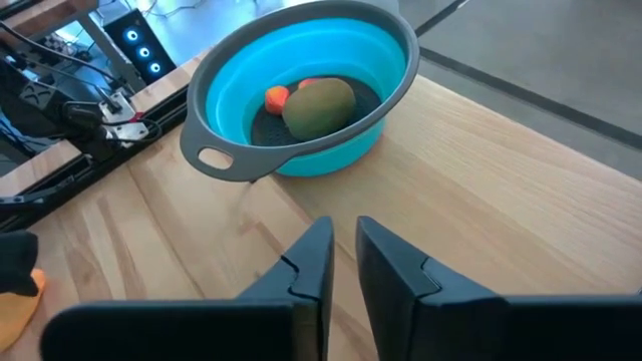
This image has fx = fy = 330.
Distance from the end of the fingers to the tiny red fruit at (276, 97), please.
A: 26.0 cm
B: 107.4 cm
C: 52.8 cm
A
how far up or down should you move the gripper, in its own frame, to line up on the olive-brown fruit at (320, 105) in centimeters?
up: 1.5 cm
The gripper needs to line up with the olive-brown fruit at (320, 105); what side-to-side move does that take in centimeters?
left: 1.0 cm
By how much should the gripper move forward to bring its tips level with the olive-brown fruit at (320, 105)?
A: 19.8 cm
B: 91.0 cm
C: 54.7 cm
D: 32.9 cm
A
